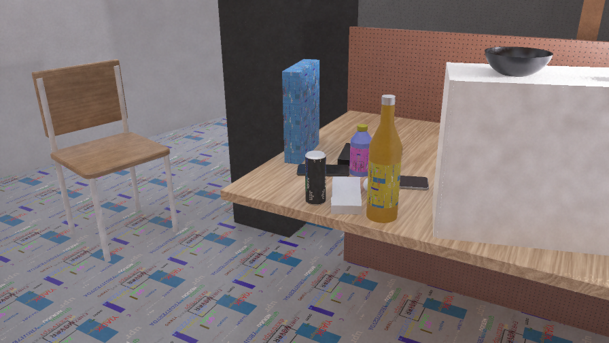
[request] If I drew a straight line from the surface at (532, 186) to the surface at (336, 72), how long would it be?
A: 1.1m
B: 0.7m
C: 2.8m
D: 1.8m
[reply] D
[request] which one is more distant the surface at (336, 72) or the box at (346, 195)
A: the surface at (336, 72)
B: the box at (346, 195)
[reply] A
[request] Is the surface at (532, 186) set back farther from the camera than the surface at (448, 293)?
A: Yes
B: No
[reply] B
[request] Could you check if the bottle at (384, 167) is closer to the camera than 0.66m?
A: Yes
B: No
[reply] B
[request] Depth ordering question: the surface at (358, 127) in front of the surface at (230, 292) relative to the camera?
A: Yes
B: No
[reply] A
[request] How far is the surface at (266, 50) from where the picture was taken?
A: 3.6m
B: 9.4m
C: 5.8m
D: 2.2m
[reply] D
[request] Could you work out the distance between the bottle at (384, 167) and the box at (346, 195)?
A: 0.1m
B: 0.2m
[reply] B
